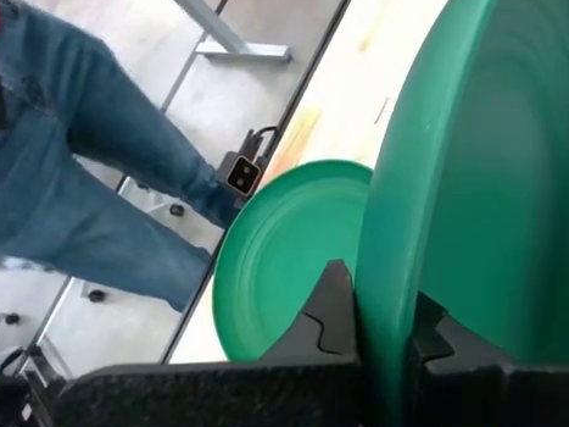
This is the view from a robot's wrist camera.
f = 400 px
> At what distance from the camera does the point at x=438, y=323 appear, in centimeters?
6.8
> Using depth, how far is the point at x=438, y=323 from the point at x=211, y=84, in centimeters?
216.3
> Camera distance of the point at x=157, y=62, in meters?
2.446
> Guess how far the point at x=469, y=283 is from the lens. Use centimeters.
13.8
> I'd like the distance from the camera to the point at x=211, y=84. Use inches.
82.0
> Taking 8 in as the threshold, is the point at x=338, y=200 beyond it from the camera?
Yes.
